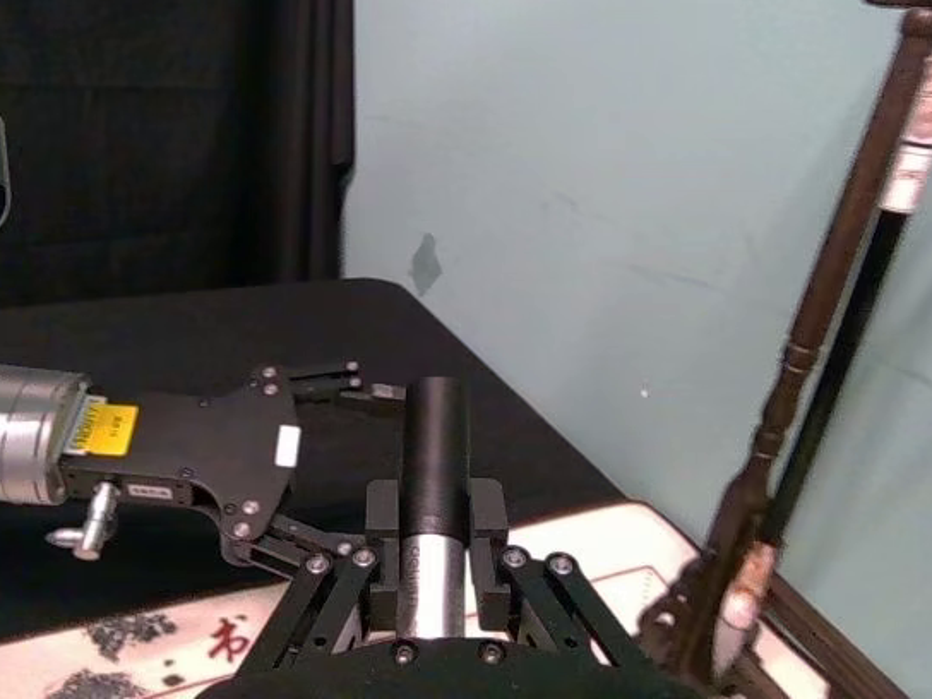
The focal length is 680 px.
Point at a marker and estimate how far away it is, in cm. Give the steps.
Location: (436, 451)
Endpoints: (399, 507), (468, 509)
Size in the image = √((468 - 399)² + (509 - 507)²) = 69 px
Real size ≈ 1.6 cm
Depth = focal length · real size / size in the image = 680 · 1.6 / 69 = 15.8 cm
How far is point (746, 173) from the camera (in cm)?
38.8
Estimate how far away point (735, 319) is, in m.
0.403
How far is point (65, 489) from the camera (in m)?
0.286
